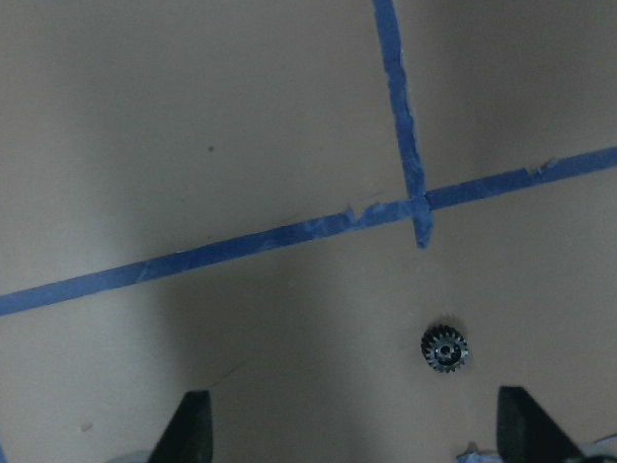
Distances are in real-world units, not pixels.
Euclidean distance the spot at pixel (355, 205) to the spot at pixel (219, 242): 2.7 inches.
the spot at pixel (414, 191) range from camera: 9.1 inches.
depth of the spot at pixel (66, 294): 9.3 inches.
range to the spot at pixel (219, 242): 9.2 inches.
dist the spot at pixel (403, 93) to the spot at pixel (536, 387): 6.7 inches.
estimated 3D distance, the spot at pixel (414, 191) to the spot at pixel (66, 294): 7.1 inches.
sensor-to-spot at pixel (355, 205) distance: 9.1 inches.
